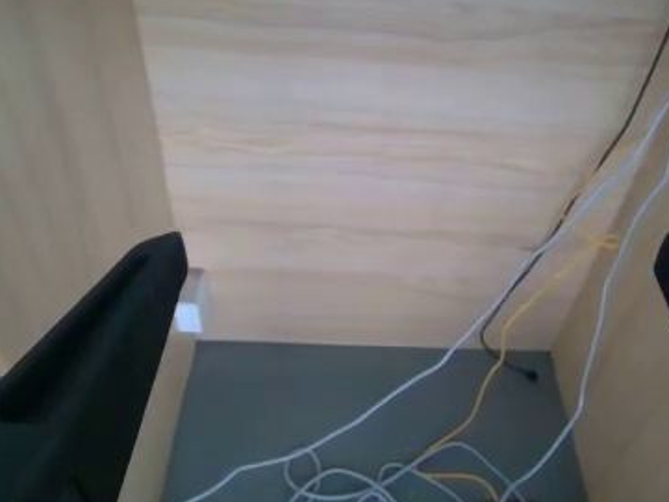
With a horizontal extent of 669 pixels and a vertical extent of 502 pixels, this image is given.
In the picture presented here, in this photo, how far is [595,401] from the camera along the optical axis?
3.452 feet

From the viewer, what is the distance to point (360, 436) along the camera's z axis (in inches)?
44.16

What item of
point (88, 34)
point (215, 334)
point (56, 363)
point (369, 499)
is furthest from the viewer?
point (215, 334)

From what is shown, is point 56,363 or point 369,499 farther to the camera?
point 369,499

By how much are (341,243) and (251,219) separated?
15.6 cm

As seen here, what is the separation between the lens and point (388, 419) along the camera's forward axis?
1143 mm

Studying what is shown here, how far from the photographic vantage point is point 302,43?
831 mm

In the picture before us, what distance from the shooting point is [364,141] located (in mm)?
928

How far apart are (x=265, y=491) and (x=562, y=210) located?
683 mm

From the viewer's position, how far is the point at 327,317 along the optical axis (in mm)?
1199

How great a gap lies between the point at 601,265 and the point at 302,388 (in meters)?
0.585

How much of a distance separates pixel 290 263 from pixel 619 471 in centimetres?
64.3

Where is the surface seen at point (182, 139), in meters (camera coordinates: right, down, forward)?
(-0.216, -0.157, 0.931)

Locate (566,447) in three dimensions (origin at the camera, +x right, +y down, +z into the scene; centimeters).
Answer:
(43.0, 36.6, 111.8)

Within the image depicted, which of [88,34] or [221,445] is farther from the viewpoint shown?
[221,445]

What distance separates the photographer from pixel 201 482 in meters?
1.062

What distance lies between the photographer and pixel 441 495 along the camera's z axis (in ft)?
3.464

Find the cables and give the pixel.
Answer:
[403,488]
